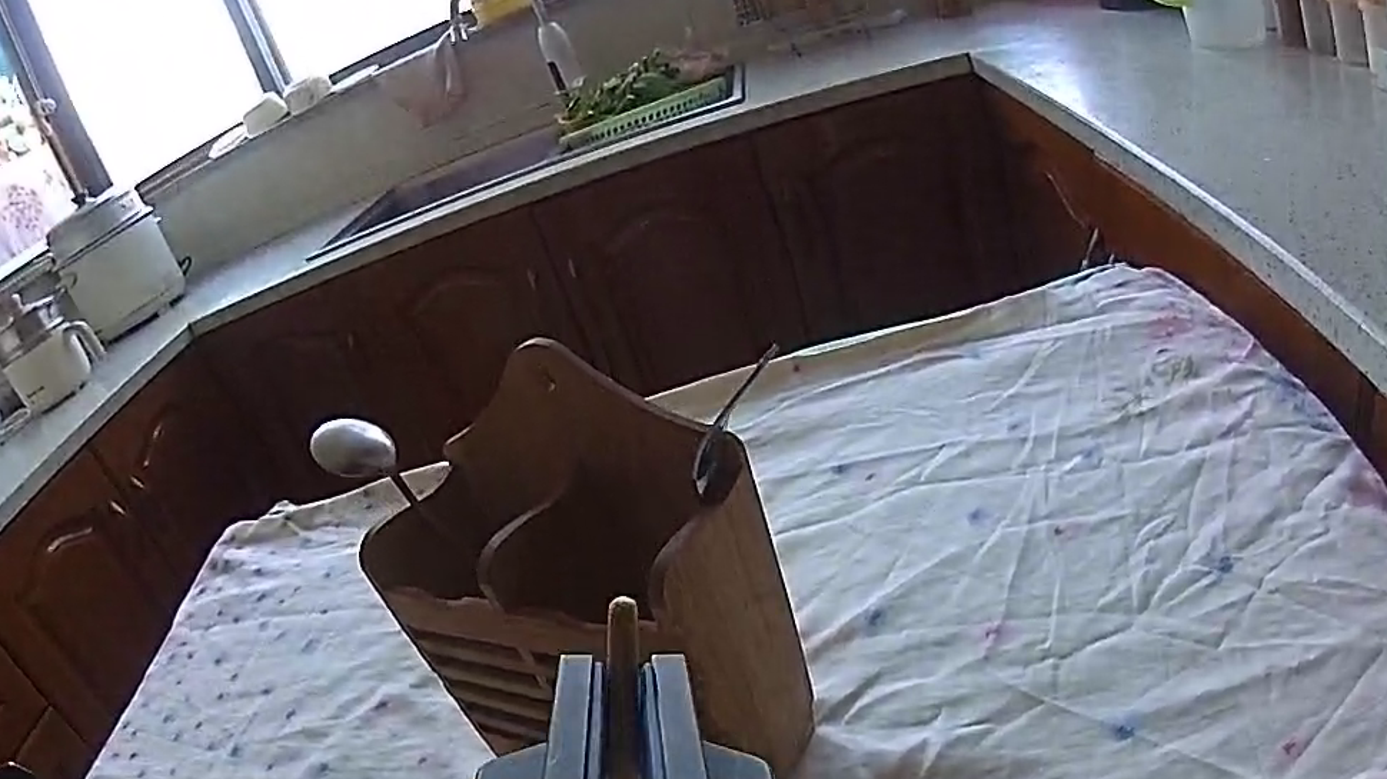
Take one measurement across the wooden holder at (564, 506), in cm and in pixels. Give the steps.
Actual size ≈ 18.9 cm
Opposite edges: (449, 462), (804, 744)
Apparent size = √((804 - 449)² + (744 - 462)²) = 453 px
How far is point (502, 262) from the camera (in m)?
1.370
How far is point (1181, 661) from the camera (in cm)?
29.6
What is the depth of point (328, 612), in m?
0.570
